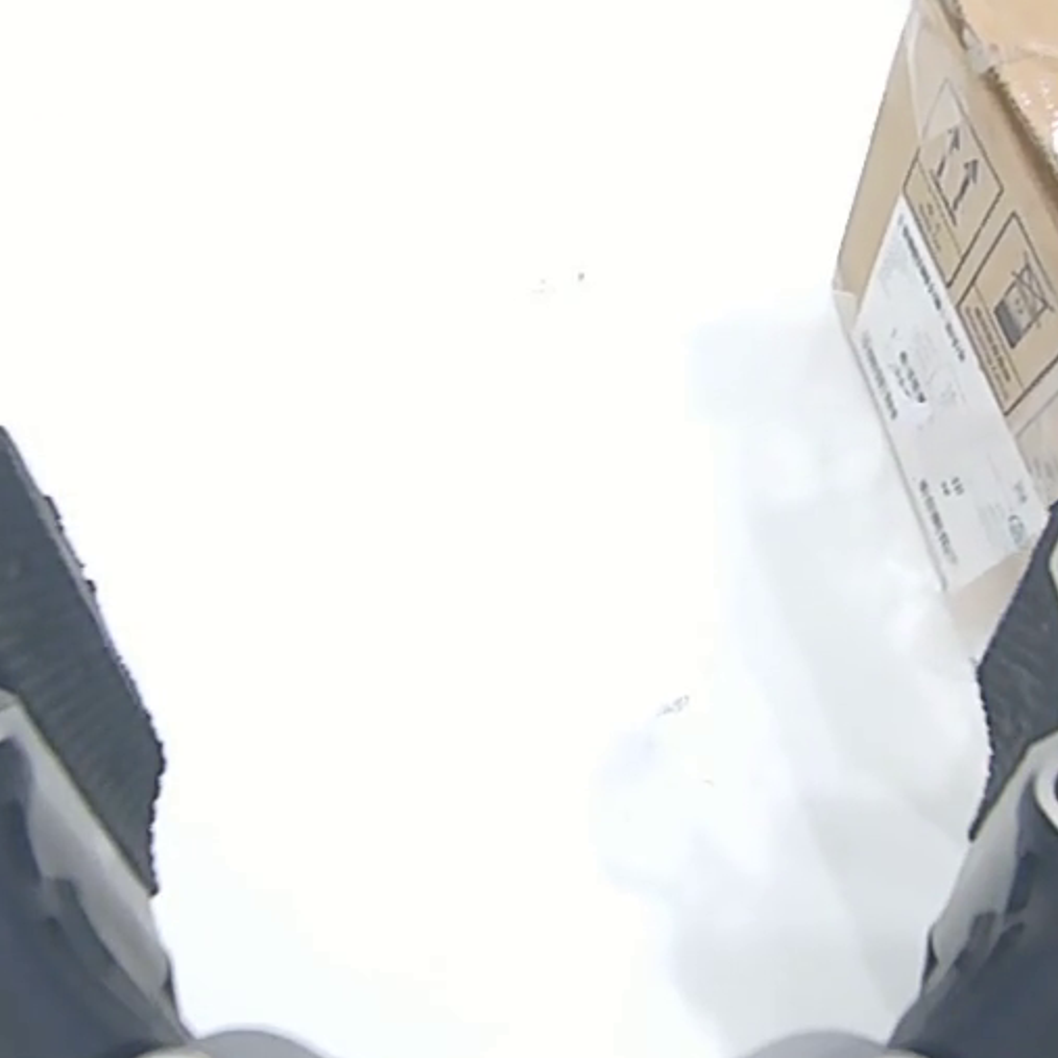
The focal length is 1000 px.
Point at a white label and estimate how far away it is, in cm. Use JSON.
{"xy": [965, 474], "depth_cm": 29.4}
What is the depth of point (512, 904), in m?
0.333
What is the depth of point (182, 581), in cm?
38.0
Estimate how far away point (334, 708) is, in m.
0.359
